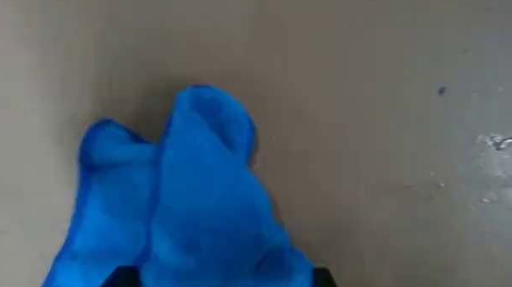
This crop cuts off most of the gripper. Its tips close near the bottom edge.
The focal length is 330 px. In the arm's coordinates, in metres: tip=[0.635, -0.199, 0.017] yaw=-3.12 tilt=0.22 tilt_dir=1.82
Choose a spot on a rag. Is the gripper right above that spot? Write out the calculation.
Rag: at (199, 240)
Where the gripper would land: (224, 274)
Offset right in the image: about -0.011 m
Offset up in the image: about 0.023 m
Image right, in the arm's axes = (cos(yaw), sin(yaw)) = (cos(-3.12), sin(-3.12)) = (-1.000, -0.022)
Image up, in the arm's axes = (-sin(yaw), cos(yaw)) = (0.022, -1.000)
Move = offset right * image right + offset up * image up = -0.011 * (-1.000, -0.022) + 0.023 * (0.022, -1.000) = (0.012, -0.023) m
Target = tip + move = (0.635, -0.199) + (0.012, -0.023) = (0.647, -0.222) m
Distance to move = sqrt(0.012^2 + (-0.023)^2) = 0.026 m
Lined up (within 0.02 m)? 0.026 >= 0.02, so no
